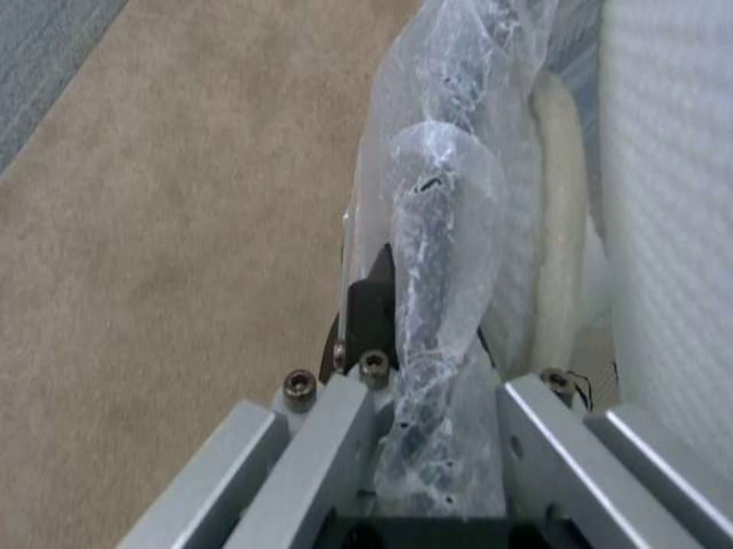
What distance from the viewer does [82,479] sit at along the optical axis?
1.240 ft

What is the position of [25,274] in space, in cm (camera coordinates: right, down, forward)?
(-43.5, -0.1, 46.0)

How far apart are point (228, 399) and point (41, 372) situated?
21.5cm

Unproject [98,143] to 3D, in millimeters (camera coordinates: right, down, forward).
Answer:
(-405, -149, 547)

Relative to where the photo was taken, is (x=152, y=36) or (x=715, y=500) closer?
(x=715, y=500)

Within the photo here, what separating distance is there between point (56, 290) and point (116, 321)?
0.285 feet

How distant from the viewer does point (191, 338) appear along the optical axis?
448mm

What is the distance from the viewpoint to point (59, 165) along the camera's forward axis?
52.5cm

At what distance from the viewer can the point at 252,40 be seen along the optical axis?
0.67 m

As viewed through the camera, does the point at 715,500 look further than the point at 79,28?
No

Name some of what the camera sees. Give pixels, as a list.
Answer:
- crinkly bag (439,252)

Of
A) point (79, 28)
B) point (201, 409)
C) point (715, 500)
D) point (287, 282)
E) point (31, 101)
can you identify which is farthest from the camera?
point (79, 28)

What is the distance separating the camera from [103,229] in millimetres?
494

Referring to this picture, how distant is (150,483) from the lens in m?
0.38

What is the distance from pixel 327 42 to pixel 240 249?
36.4 centimetres

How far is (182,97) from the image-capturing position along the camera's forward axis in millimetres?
598

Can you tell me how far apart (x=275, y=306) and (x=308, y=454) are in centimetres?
41.8

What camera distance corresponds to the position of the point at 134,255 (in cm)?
48.4
